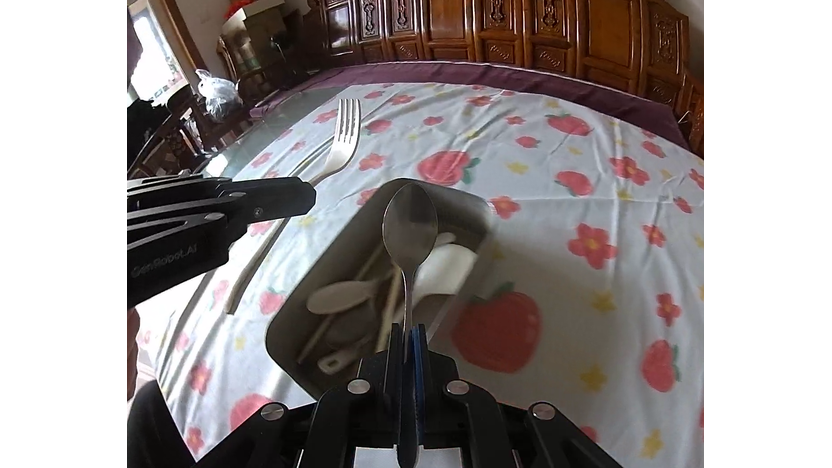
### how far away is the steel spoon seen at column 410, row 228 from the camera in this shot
About 14.3 cm from the camera.

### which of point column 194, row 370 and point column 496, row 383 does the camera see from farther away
Point column 194, row 370, it's more distant.

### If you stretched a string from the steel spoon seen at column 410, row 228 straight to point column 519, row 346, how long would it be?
Somewhere around 14.1 cm.

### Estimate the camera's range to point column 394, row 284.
Approximately 24.9 cm.

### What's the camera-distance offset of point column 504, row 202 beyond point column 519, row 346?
10.5 cm, approximately.

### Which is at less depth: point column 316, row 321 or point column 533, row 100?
I'd say point column 316, row 321.

